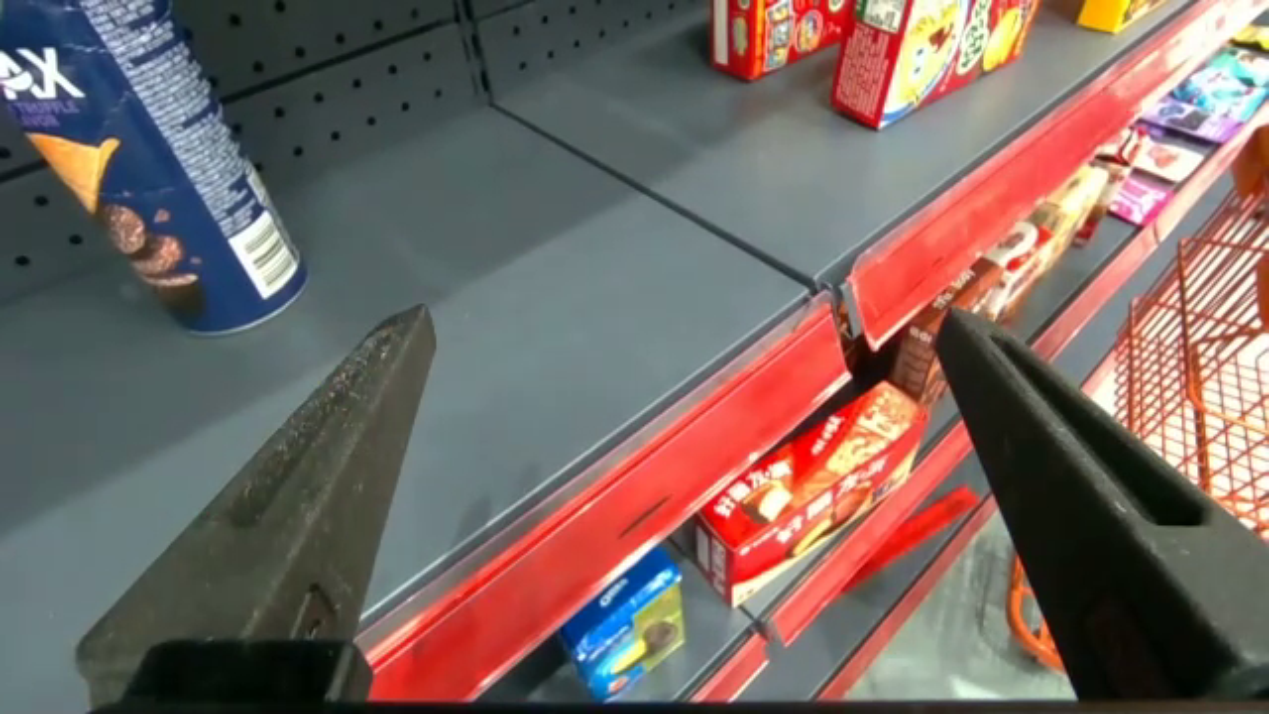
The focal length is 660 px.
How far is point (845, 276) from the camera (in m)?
0.311
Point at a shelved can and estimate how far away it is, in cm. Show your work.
Position in the image: (108, 96)
Edge pixels: (71, 191), (221, 114)
Apparent span = sqrt((221 - 71)^2 + (191 - 114)^2) = 169 px
True span ≈ 6.2 cm
Depth = focal length * true span / apparent span = 660 * 6.2 / 169 = 24.2 cm
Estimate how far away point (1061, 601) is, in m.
0.090
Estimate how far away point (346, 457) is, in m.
0.089
